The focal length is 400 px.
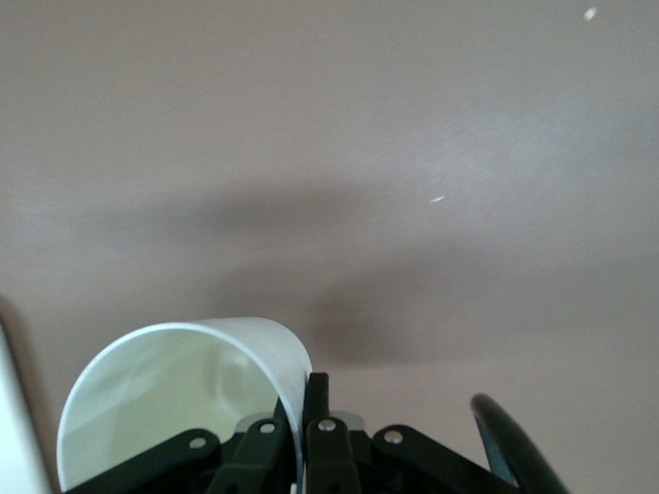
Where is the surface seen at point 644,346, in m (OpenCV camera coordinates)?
(0.184, 0.058, 0.232)

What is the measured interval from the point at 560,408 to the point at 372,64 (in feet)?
0.774

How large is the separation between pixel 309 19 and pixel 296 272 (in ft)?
0.492

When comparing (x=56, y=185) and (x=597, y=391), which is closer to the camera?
(x=597, y=391)

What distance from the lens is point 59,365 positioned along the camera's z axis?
0.275 m

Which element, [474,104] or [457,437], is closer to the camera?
[474,104]

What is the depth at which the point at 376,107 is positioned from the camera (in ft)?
0.762

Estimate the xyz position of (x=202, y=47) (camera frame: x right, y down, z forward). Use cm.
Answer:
(-7.8, -12.1, 23.9)

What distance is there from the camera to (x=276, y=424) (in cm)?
11.9

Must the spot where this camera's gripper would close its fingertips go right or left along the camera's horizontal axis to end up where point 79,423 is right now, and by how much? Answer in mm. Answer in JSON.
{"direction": "left", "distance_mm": 72}

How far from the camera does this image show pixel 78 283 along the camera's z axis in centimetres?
26.6

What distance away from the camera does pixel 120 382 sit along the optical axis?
14.4 centimetres

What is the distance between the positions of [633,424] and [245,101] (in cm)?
30.5

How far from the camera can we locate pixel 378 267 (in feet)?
0.799

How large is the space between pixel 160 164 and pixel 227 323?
5.35 inches

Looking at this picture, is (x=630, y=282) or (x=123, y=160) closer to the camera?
(x=630, y=282)

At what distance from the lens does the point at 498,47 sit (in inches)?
8.71

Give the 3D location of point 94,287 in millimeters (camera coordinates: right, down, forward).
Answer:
(-159, 26, 265)

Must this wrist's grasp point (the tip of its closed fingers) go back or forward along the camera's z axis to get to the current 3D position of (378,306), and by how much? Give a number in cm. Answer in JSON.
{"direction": "forward", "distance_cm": 8.2}

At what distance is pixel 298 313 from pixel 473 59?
0.596 feet

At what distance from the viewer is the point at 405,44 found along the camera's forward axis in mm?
226

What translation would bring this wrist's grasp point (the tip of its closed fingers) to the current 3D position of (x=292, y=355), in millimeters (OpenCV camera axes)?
(-6, -15, 3)

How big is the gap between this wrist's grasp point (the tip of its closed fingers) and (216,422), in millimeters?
57

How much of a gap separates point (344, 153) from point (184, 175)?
0.101 metres

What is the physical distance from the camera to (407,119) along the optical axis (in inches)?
9.11
